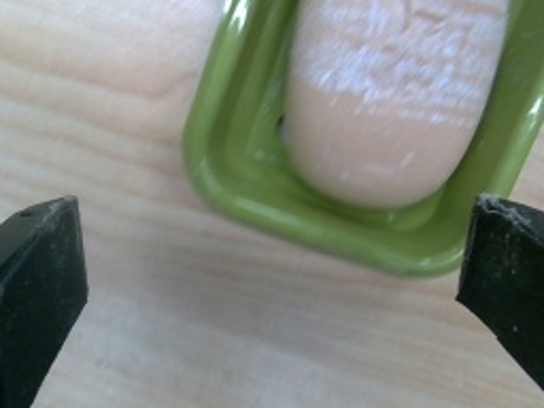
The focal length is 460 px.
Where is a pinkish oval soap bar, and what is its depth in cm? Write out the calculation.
Pixel: (402, 9)
Opposite edges: (292, 61), (489, 85)
Size in pixels = sqrt((489 - 292)^2 + (85 - 61)^2) = 198 px
Real size ≈ 5.3 cm
Distance = focal length * real size / size in pixels = 460 * 5.3 / 198 = 12.3 cm
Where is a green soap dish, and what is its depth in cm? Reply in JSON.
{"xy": [406, 241], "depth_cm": 13.9}
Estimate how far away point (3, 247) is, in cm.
7.3
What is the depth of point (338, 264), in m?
0.170
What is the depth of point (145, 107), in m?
0.156
